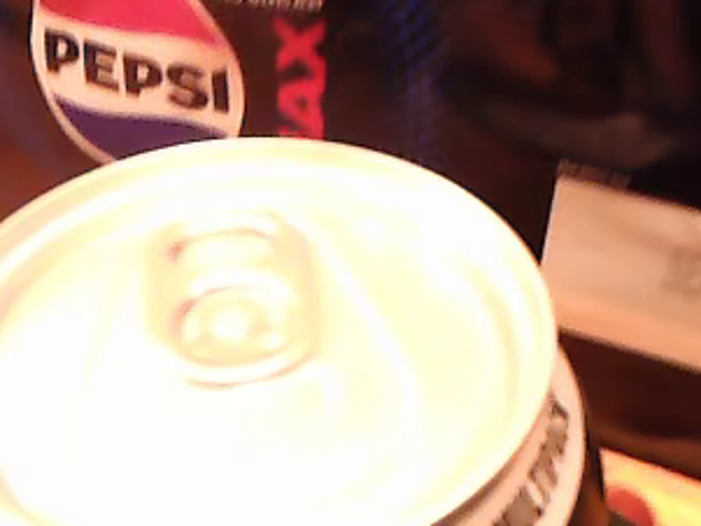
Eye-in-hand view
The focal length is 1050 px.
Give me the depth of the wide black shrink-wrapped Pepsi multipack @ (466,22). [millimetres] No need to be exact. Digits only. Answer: 198
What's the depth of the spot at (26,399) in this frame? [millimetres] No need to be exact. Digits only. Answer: 80
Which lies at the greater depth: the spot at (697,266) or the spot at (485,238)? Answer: spot at (697,266)
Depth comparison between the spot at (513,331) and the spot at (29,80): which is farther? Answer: spot at (29,80)
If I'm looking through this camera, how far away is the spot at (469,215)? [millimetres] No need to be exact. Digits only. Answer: 96
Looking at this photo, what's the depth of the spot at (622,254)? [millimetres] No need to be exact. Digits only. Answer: 210
